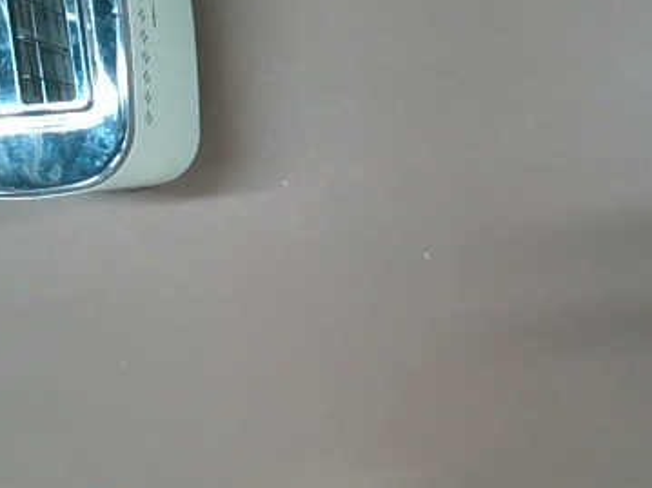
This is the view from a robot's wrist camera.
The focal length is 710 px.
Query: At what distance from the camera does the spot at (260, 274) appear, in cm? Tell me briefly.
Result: About 63.8 cm from the camera.
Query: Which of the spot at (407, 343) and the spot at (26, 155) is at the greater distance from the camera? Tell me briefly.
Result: The spot at (407, 343) is farther.
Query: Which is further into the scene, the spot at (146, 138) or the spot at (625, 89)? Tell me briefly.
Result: The more distant is the spot at (625, 89).
